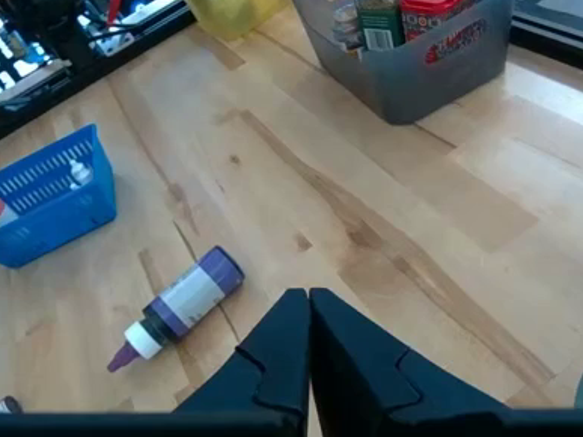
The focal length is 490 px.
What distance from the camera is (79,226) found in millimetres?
480

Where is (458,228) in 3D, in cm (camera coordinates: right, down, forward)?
(12.0, 0.7, 35.5)

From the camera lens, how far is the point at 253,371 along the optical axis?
6.6 centimetres

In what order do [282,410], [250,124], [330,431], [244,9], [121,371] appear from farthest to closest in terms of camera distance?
[244,9] > [250,124] > [121,371] > [330,431] > [282,410]

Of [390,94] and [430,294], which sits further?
[390,94]

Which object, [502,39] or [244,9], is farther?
[244,9]

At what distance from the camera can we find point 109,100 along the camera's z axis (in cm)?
68.7

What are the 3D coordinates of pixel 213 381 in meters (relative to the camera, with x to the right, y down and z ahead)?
(-0.010, 0.022, 0.063)

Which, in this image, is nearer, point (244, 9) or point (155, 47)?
point (244, 9)

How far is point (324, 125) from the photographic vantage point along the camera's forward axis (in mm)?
485

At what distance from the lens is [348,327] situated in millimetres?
83

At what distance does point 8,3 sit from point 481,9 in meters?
0.626

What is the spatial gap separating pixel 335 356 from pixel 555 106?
402 mm

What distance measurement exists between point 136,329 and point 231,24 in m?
0.464

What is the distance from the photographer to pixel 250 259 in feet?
1.307

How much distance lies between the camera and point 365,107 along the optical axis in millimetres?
481

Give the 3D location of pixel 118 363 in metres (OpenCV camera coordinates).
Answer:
(-0.127, 0.106, 0.347)

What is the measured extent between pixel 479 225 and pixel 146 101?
46.8 cm

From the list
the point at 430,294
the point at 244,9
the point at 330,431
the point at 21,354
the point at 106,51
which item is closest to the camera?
the point at 330,431

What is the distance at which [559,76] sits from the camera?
42.5 centimetres

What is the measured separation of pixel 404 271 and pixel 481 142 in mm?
138

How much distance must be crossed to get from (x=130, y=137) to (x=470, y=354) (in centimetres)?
46.7

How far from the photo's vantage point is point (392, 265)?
1.153 ft
